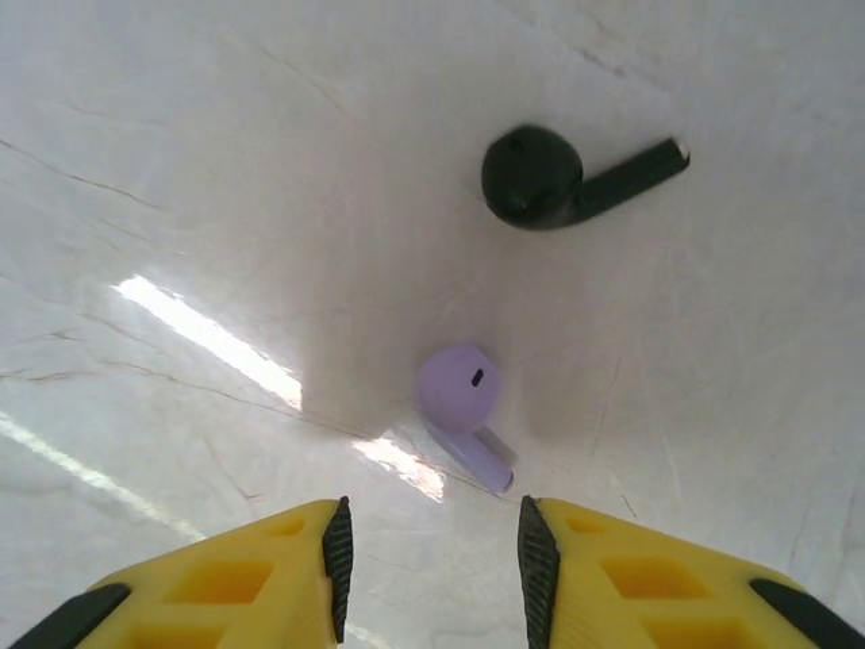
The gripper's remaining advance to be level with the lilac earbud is 1.8 centimetres.
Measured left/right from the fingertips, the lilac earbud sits 0.4 centimetres right.
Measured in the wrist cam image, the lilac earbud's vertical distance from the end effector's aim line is 1.8 centimetres up.
